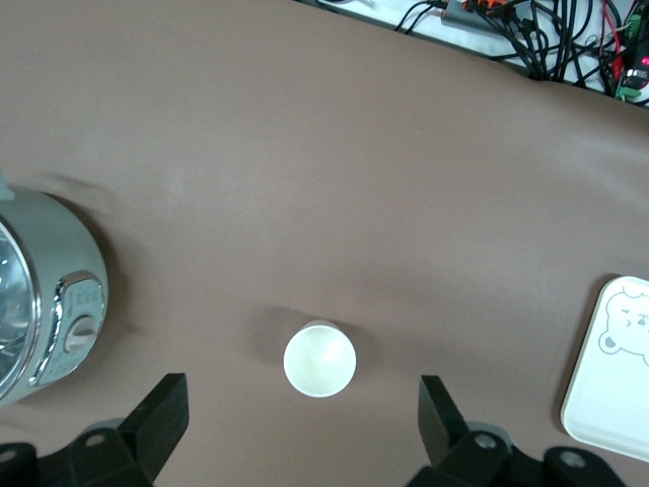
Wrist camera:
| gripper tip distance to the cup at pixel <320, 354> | 26.6 cm. |
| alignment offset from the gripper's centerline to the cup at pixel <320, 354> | Right 0.3 cm, down 7.6 cm. |
